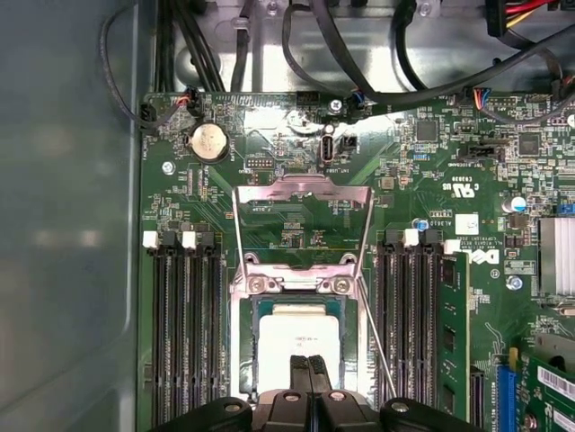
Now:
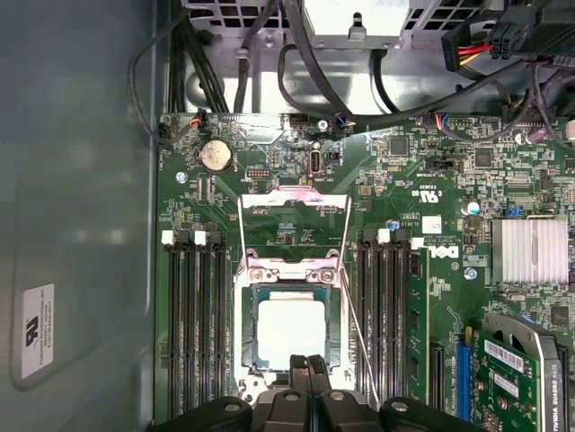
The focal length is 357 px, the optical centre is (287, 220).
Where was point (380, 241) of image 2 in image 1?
[406, 244]
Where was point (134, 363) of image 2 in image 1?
[109, 391]
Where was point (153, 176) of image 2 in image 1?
[134, 167]
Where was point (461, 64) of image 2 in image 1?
[508, 26]
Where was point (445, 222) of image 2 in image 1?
[482, 221]
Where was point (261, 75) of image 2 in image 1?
[263, 49]
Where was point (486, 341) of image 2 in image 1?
[540, 368]
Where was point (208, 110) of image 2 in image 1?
[201, 89]
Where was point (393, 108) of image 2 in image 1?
[419, 85]
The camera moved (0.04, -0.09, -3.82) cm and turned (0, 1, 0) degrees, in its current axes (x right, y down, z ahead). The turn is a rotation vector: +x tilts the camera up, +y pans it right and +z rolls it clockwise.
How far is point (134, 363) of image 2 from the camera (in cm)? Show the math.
Same point in image 1: (109, 391)
Lens distortion: small
With the camera's turn undone = (109, 391) rotated by (0, -1, 0) degrees = (101, 393)
Parallax in x = 101 − 134 = -33 px
Pixels from centre = 101 − 287 = -186 px
Depth = (focal length × move right − pixels from centre × move ahead) / parallax = (357 × 0.04 − (-186) × (-3.82)) / (-33) = (14.28 − 710.52) / (-33) = -696.24 / (-33) = 21.1 cm
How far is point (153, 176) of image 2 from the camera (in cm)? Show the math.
Same point in image 1: (134, 167)
Lens distortion: small
With the camera's turn undone = (134, 167) rotated by (0, -1, 0) degrees = (127, 167)
Parallax in x = 127 − 153 = -26 px
Pixels from centre = 127 − 287 = -160 px
Depth = (focal length × move right − pixels from centre × move ahead) / parallax = (357 × 0.04 − (-160) × (-3.82)) / (-26) = (14.28 − 611.2) / (-26) = -596.92 / (-26) = 23.0 cm
